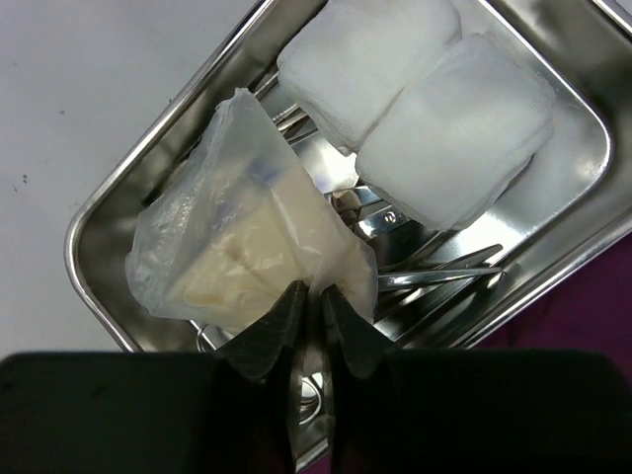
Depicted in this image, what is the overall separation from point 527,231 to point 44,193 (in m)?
0.280

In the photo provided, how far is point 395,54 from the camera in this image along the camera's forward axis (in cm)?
16.0

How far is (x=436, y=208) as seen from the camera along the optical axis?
150 millimetres

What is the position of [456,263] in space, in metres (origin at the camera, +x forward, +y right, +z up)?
(0.189, 0.069, -0.013)

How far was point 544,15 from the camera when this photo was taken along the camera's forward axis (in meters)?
0.170

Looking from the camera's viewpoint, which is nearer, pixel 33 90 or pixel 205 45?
pixel 205 45

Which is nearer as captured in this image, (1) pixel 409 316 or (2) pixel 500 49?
(2) pixel 500 49

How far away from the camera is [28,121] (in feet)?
0.801

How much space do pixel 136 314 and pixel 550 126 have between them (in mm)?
214

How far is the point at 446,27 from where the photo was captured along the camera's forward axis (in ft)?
0.523

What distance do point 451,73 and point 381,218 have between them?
0.238ft

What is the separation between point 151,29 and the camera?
21.7cm

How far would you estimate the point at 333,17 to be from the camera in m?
0.160

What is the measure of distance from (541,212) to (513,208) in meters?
0.012

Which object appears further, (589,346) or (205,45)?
(205,45)

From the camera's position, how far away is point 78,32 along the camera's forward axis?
0.229 metres

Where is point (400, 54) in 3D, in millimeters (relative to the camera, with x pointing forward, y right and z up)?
(159, 36, 75)

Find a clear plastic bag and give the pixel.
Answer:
(247, 247)
